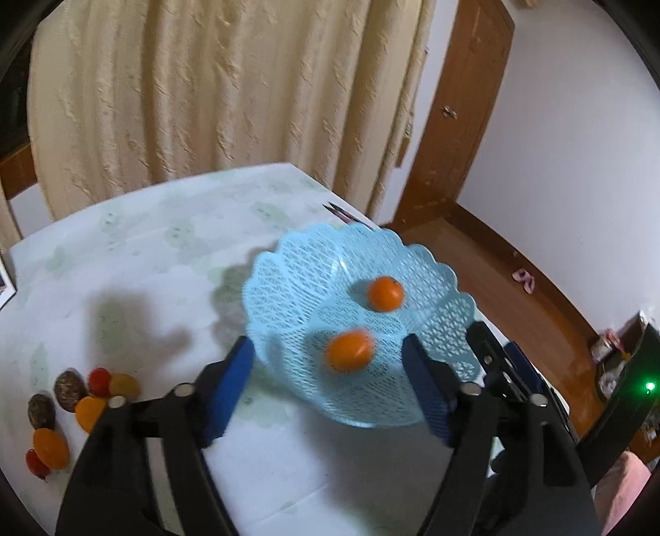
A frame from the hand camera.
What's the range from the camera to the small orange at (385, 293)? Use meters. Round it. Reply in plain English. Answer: The small orange at (385, 293) is at a depth of 0.24 meters.
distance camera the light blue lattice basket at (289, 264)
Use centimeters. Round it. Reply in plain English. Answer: The light blue lattice basket at (289, 264) sits 24 centimeters from the camera.
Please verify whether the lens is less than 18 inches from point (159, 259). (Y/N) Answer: Y
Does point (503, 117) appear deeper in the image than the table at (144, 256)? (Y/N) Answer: Y
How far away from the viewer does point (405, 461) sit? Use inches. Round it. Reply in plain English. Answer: From where the picture was taken, point (405, 461) is about 6 inches away.
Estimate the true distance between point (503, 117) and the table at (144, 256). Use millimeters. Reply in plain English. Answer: Measured in 3D, the distance from point (503, 117) to the table at (144, 256) is 2435 millimeters.
